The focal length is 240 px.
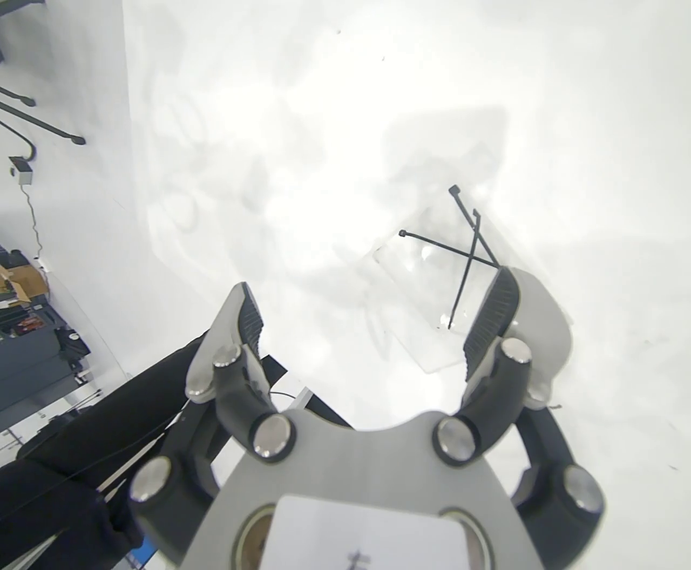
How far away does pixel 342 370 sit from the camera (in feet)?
0.868

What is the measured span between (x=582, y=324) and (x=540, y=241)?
0.060m

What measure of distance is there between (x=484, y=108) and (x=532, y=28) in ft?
0.111

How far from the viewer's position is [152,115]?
0.232 metres

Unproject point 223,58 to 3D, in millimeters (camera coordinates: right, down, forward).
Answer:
(-107, -156, 180)

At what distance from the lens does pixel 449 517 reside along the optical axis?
0.048 metres

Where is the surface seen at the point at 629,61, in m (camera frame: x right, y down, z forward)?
(0.114, -0.089, 0.103)

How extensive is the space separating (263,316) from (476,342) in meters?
0.260

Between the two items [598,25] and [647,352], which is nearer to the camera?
[598,25]

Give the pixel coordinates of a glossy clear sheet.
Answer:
[421,334]

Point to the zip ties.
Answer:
(469, 255)

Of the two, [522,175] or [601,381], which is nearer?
[522,175]

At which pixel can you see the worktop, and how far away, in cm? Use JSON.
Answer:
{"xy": [324, 107], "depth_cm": 16.4}

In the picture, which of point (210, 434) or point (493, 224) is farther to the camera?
point (493, 224)

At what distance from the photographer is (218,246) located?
271mm

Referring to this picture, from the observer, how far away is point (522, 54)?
0.381 ft

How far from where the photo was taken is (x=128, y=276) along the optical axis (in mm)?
1958

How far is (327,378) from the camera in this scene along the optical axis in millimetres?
282

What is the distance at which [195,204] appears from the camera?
0.849 feet

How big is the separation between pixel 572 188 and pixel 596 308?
73 millimetres
